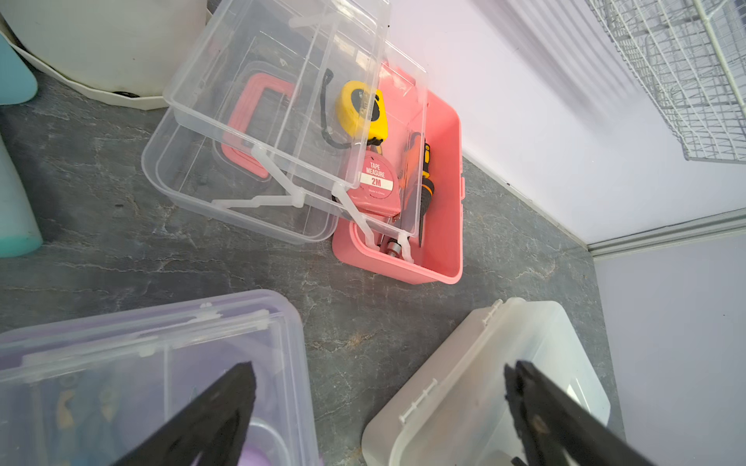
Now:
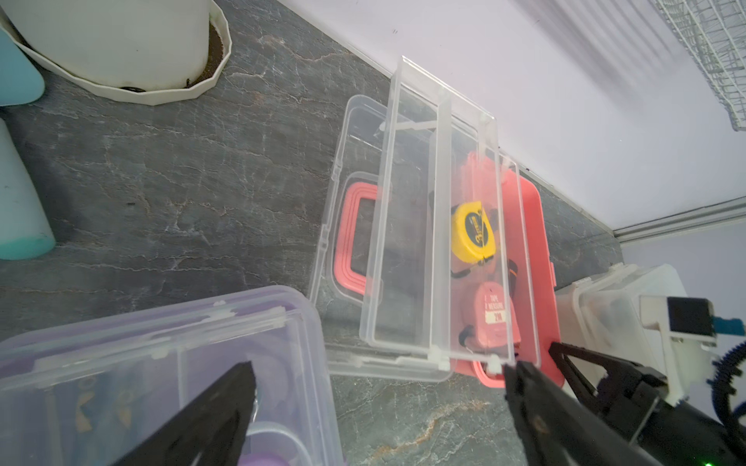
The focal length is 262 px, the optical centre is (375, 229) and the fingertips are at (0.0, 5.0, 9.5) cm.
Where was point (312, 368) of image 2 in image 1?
[293, 368]
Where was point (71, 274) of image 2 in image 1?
[56, 273]
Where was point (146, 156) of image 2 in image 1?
[136, 159]
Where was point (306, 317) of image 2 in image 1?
[288, 319]
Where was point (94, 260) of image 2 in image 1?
[79, 260]
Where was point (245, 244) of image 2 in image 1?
[231, 248]
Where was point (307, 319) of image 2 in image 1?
[289, 321]
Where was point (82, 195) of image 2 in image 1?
[70, 195]
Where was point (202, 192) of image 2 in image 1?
[191, 196]
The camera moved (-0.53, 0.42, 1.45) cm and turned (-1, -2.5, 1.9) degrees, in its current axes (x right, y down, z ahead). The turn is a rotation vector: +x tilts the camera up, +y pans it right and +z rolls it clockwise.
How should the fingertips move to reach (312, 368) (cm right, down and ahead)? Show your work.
In image 1: (293, 368)
Lens distortion: small
Without the rotation = (293, 368) rotated by (1, 2.5, -1.9) degrees = (311, 363)
Parallax in y = 363 - 368 = -5 px, too small to triangulate
Depth ≈ 17.4 cm
Right of the camera ≈ -4.2 cm
Down from the camera ≈ 8.7 cm
From the fingertips = (right, down, depth) - fingertips = (-4.2, 8.7, 17.4) - (0.0, 5.0, 9.5) = (-4.2, 3.7, 7.9) cm
Would the fingertips close on that exact spot? no
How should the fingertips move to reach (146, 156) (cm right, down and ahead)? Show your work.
In image 1: (136, 159)
Lens distortion: small
Without the rotation = (136, 159) rotated by (1, 2.5, -1.9) degrees = (153, 164)
Parallax in y = 164 - 156 = 8 px, too small to triangulate
Depth ≈ 23.2 cm
Right of the camera ≈ -20.4 cm
Down from the camera ≈ -6.1 cm
From the fingertips = (right, down, depth) - fingertips = (-20.4, -6.1, 23.2) - (0.0, 5.0, 9.5) = (-20.4, -11.1, 13.7) cm
Would the fingertips close on that exact spot? no
